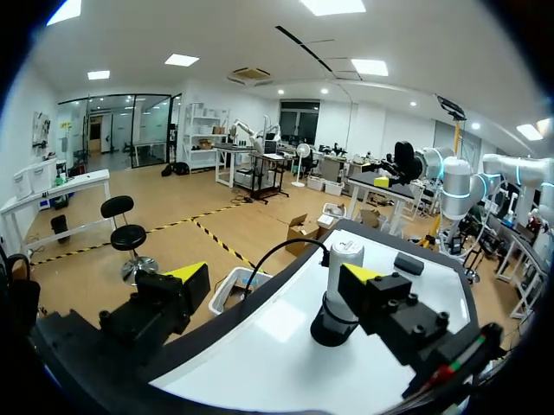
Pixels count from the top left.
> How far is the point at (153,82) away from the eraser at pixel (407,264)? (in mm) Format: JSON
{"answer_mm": 6403}
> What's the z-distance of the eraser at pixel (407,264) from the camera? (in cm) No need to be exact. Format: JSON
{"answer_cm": 44}
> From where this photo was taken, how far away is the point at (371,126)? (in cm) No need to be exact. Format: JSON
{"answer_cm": 429}
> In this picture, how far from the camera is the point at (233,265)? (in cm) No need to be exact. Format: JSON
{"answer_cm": 151}
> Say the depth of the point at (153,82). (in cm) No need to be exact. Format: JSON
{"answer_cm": 363}
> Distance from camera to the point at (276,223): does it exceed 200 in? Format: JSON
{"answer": false}
